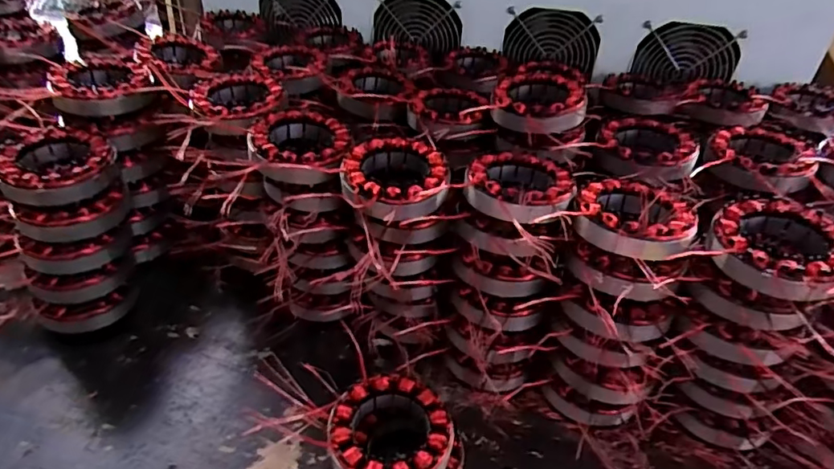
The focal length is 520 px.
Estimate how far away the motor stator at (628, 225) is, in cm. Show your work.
Opposite edges: (575, 201), (695, 237)
Real span ~ 9.5 cm
Span in pixels = sqrt((695 - 575)**2 + (237 - 201)**2) = 125 px
Depth = focal length * real span / span in pixels = 520 * 9.5 / 125 = 39.5 cm
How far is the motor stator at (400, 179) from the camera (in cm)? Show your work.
Opposite edges: (339, 178), (449, 178)
Real span ~ 9.0 cm
Span in pixels = 449 - 339 = 110 px
Depth = focal length * real span / span in pixels = 520 * 9.0 / 110 = 42.5 cm
